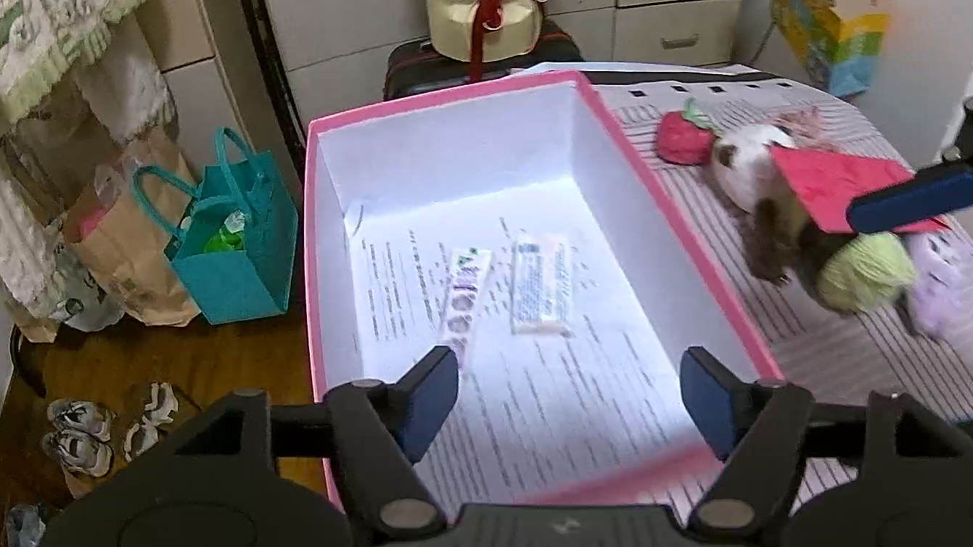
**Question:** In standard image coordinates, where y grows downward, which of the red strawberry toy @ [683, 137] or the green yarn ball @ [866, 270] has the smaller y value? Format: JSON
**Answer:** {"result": "the red strawberry toy"}

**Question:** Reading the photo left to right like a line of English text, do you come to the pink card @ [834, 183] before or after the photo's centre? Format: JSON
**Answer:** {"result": "after"}

